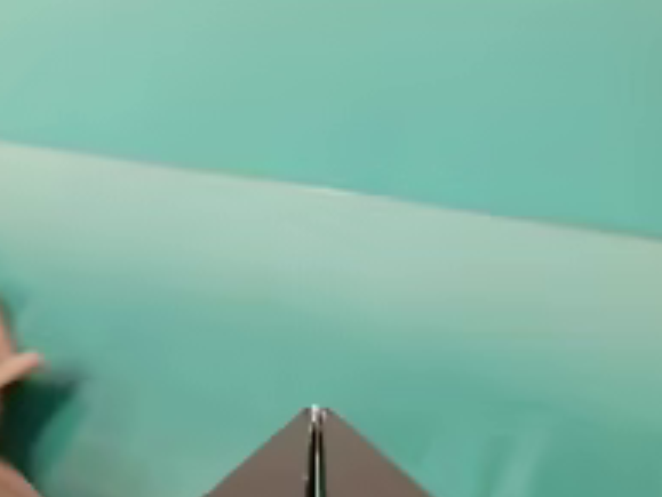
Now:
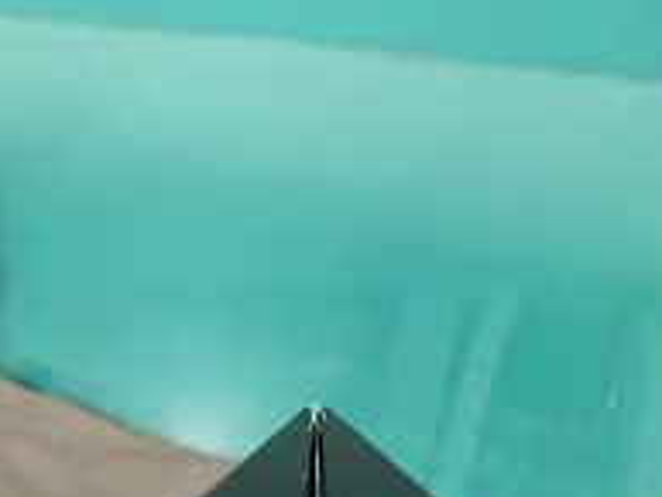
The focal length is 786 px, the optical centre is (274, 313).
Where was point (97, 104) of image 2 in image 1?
[179, 236]
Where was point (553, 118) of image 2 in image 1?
[592, 275]
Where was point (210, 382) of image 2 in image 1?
hidden
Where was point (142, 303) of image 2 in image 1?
[208, 417]
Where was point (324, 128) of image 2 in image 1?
[382, 270]
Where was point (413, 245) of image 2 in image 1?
[461, 380]
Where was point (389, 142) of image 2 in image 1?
[441, 286]
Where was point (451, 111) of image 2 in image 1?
[498, 262]
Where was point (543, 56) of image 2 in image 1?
[582, 220]
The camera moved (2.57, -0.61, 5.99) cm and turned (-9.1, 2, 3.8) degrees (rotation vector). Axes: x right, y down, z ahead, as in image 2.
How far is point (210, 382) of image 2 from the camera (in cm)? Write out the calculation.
In image 1: hidden, so can't triangulate
Estimated depth ≈ 58.5 cm
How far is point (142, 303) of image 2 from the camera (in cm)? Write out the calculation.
In image 1: (208, 417)
Lens distortion: small
Corrected for the turn = (208, 417) rotated by (9.1, -2, -3.8) degrees = (184, 297)
Disparity in x = 184 - 142 = 42 px
Pixels from centre = 184 - 274 = -90 px
Depth = (focal length * move right - pixels from centre * move ahead) / disparity = (786 * 2.57 - (-90) * 5.99) / 42 = (2020.02 - (-539.1)) / 42 = 2559.12 / 42 = 60.9 cm
